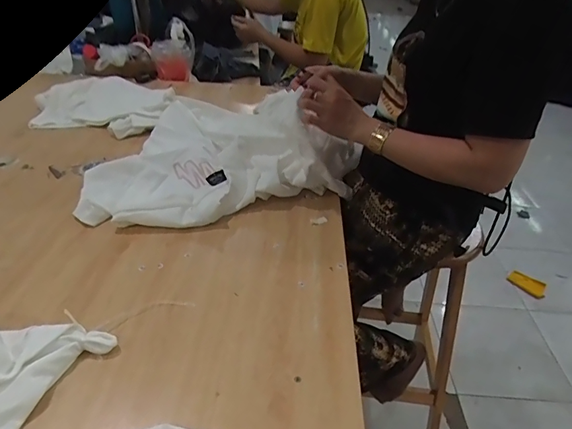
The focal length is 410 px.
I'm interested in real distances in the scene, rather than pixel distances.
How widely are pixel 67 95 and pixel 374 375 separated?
1.07 meters

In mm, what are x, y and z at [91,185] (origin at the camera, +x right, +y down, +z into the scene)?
(-365, -55, 777)

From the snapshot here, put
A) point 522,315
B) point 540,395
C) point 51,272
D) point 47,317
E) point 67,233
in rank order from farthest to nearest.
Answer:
point 522,315
point 540,395
point 67,233
point 51,272
point 47,317

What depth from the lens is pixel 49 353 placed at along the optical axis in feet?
1.50

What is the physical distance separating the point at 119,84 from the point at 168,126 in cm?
33.1

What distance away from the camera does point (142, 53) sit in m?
1.34

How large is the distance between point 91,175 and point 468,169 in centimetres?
67.8

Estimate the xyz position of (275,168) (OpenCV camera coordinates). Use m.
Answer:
(-0.018, -0.082, 0.743)

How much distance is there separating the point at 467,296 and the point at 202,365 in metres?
1.43

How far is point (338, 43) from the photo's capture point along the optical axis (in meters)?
1.48

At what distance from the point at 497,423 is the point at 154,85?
1495 mm

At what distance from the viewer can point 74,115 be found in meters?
1.02

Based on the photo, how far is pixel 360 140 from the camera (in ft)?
2.34

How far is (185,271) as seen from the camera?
60.6cm

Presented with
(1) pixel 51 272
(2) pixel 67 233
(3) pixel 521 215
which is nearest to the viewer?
(1) pixel 51 272

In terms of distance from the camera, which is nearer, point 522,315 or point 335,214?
point 335,214

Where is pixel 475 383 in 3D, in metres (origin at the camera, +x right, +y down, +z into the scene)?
(0.615, 0.548, 1.344)

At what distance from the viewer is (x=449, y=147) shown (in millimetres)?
623

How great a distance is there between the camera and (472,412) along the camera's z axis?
4.190 ft

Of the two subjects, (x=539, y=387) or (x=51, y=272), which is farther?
(x=539, y=387)

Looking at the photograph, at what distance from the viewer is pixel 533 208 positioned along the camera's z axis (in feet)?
7.32

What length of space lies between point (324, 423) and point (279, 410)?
0.161 ft

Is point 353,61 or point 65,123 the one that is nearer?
point 65,123
